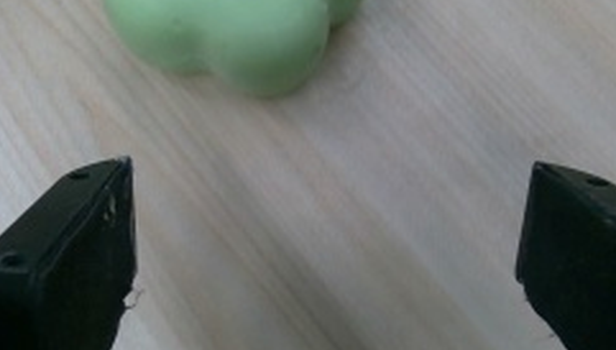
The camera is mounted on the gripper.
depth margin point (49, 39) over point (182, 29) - 2.9 cm
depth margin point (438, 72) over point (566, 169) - 5.6 cm
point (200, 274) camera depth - 13.5 cm
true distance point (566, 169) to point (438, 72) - 6.2 cm
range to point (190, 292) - 13.5 cm
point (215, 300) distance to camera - 13.5 cm
